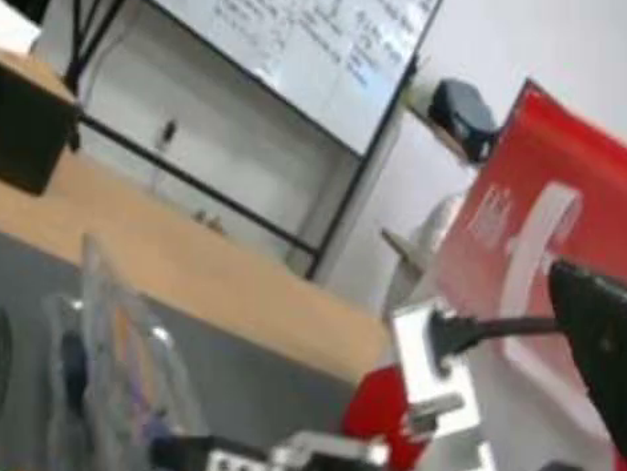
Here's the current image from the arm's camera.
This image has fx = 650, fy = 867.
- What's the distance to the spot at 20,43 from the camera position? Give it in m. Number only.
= 0.56
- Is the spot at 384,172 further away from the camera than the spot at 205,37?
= Yes
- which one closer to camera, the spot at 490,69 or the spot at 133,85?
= spot at 133,85
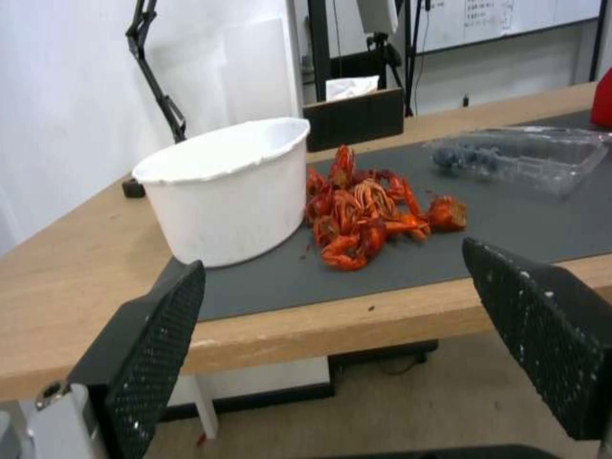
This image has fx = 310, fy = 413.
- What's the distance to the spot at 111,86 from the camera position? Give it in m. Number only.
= 0.81
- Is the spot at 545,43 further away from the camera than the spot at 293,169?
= Yes
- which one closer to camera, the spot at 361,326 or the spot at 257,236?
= spot at 361,326
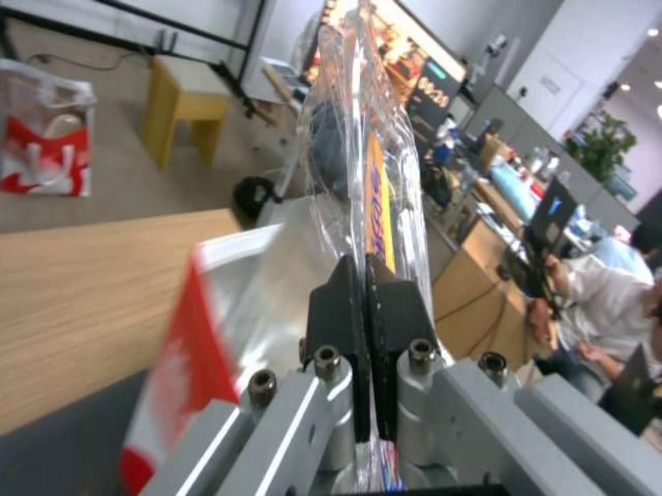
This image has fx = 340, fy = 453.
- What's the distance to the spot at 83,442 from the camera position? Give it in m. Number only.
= 0.40
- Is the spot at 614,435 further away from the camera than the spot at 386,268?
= No
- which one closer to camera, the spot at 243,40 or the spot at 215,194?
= spot at 215,194
